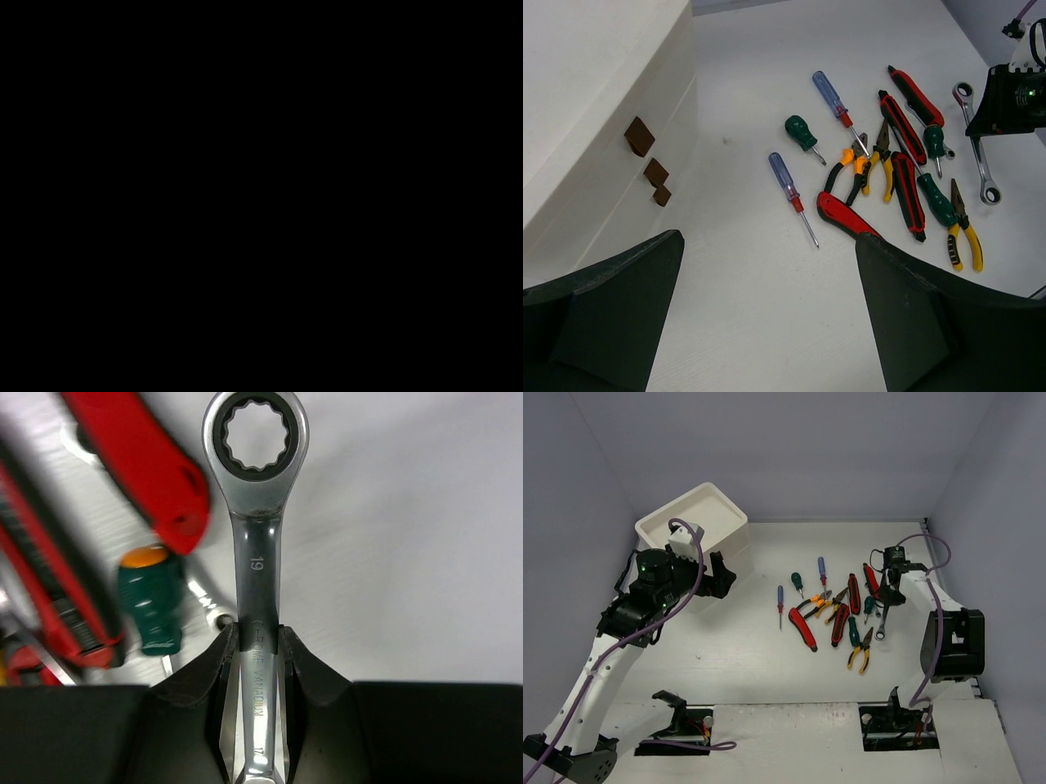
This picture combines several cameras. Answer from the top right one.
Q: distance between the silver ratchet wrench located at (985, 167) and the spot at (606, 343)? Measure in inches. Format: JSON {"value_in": 25.0}
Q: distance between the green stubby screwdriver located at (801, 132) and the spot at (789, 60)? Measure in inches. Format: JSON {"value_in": 6.6}
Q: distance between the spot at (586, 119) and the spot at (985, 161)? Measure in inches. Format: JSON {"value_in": 23.8}
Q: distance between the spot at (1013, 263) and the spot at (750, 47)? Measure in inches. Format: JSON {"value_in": 23.6}
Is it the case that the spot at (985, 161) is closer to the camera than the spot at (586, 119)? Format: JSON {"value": false}
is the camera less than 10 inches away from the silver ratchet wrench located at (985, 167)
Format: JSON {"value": false}
